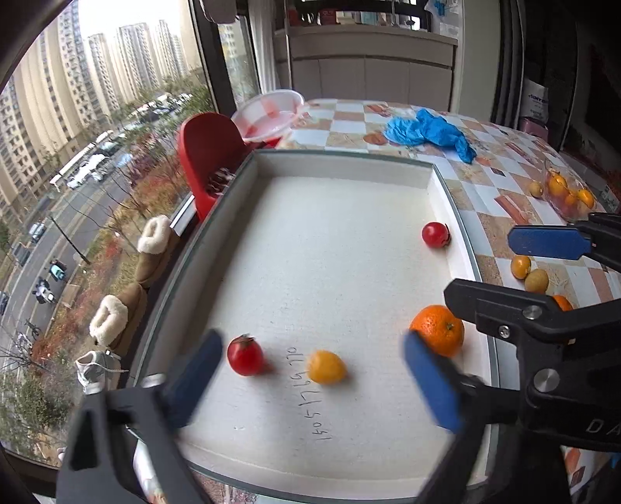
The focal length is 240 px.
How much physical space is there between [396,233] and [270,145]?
2.823ft

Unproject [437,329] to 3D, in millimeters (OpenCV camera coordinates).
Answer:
(71, 36, 119)

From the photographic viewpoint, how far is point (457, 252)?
16.7cm

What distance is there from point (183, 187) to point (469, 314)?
2.318 meters

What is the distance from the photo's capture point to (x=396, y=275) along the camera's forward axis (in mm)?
179

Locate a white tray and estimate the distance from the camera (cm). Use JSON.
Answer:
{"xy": [454, 218], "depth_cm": 17.6}

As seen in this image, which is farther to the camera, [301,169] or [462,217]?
[301,169]

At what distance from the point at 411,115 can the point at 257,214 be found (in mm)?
432

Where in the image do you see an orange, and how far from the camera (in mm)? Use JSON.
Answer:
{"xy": [439, 330], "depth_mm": 119}

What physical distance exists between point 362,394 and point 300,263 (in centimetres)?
10.9

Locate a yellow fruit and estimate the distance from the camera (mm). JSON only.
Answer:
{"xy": [325, 366], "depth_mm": 121}

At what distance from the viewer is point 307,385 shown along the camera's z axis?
0.435 feet

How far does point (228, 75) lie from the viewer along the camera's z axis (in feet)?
2.888

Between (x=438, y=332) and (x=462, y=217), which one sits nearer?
(x=438, y=332)

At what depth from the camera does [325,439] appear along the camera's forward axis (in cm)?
11.2

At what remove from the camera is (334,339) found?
5.94 inches

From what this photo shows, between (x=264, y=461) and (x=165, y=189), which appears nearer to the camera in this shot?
(x=264, y=461)

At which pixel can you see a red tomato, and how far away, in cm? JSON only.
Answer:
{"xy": [245, 356], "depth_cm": 12.7}

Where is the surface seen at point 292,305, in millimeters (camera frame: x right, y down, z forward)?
(-15, 29, 168)

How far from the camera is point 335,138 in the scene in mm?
346

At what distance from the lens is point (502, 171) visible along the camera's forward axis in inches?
10.93
